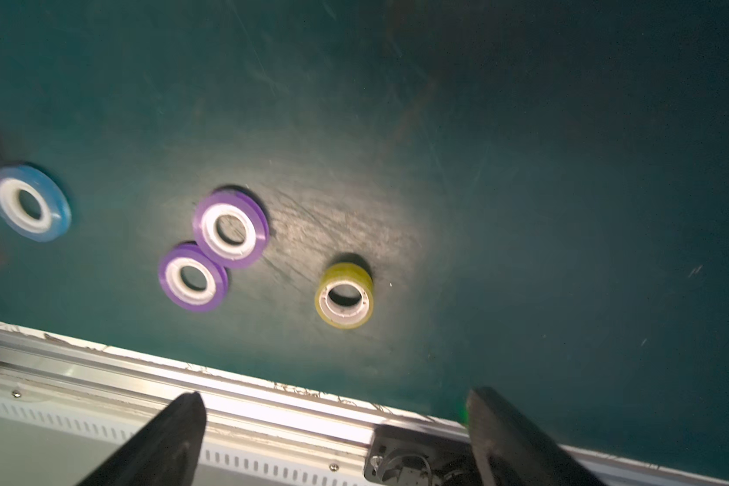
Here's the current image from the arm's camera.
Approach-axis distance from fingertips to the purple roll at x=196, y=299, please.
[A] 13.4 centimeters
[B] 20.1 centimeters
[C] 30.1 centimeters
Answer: [A]
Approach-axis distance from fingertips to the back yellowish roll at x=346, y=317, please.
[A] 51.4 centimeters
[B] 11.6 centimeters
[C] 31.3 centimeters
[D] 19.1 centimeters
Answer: [B]
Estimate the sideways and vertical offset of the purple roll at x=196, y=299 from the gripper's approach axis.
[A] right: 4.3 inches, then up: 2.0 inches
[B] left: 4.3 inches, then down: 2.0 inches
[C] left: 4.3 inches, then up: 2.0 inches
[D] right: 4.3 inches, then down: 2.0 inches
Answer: [B]
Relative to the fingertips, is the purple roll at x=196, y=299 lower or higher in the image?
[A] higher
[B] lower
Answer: [A]
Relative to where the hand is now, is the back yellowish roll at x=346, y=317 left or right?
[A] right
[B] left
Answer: [A]
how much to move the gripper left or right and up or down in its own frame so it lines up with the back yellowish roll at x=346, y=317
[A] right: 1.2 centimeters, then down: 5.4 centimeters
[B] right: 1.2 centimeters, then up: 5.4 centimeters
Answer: [A]
